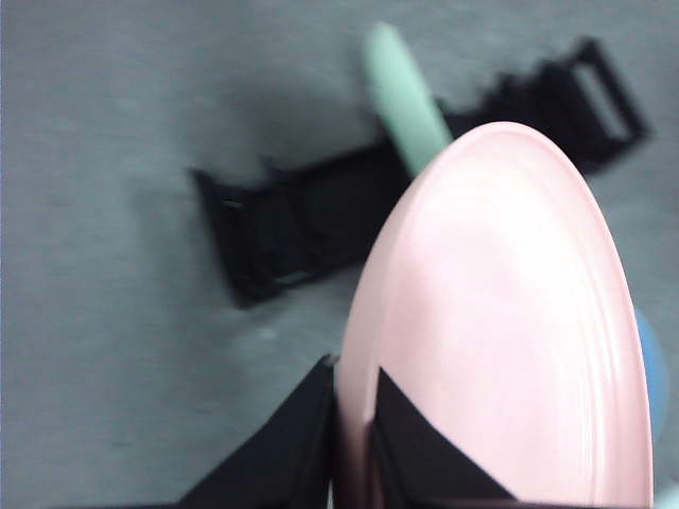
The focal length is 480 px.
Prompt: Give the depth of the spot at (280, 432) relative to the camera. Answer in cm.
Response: Approximately 8.6 cm.

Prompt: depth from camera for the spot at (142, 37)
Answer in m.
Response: 0.545 m.

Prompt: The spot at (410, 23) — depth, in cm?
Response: Looks like 56.6 cm.

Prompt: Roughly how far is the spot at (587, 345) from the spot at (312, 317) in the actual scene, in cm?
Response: Straight line: 27.6 cm.

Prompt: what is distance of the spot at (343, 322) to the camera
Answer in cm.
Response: Looks like 46.5 cm.

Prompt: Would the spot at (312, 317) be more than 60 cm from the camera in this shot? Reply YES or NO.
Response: NO

